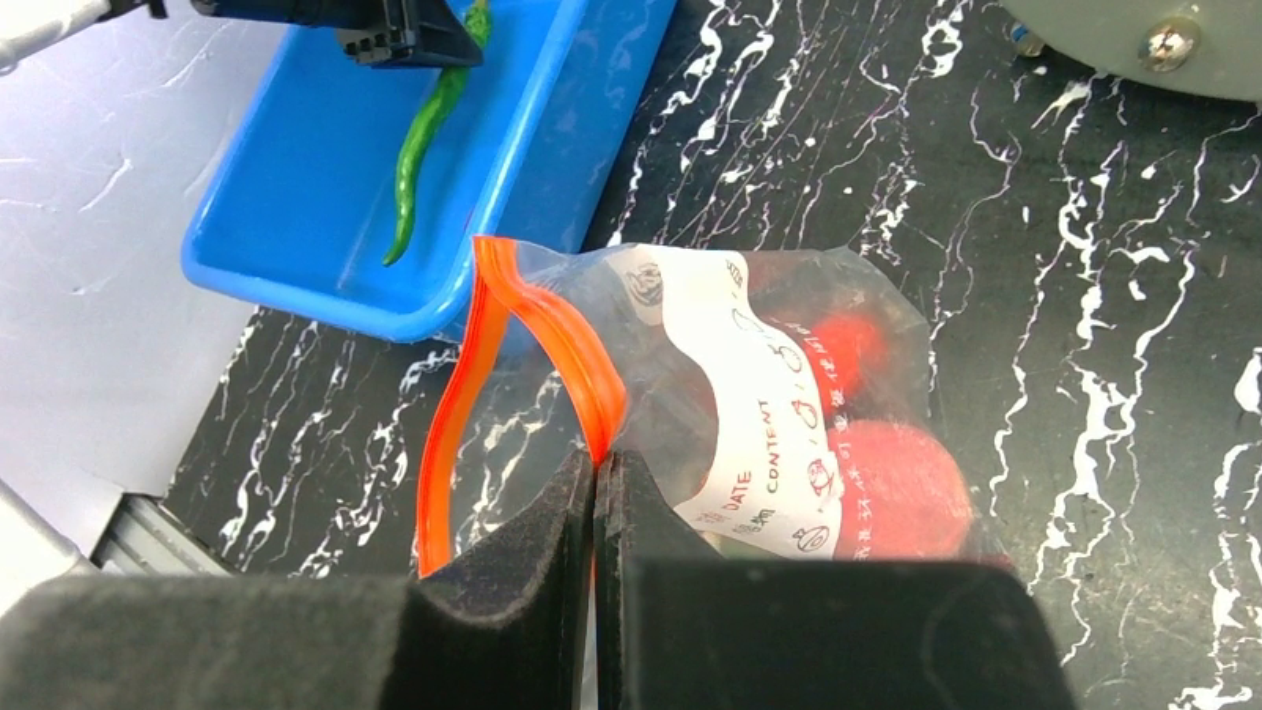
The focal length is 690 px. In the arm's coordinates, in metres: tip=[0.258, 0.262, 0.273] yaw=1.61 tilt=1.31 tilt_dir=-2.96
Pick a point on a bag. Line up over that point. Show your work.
Bag: at (735, 361)
Going straight down, the gripper lands at: (840, 580)
Error right in the image ≈ 0.022 m, after correcting for the viewing angle (in raw pixels, the point is left of the landing spot)
Error up in the image ≈ 0.033 m
Image right, in the arm's axes = (cos(yaw), sin(yaw)) = (cos(1.61), sin(1.61)) = (-0.039, 0.999)
Image up, in the arm's axes = (-sin(yaw), cos(yaw)) = (-0.999, -0.039)
Move = error right × image right + error up × image up = 0.022 × (-0.039, 0.999) + 0.033 × (-0.999, -0.039) = (-0.034, 0.021) m
Target = tip + move = (0.258, 0.262) + (-0.034, 0.021) = (0.224, 0.283) m
Length of the move = √((-0.034)² + 0.021²) = 0.040 m
Lined up before the move (within 0.02 m)? 0.040 ≥ 0.02, so no
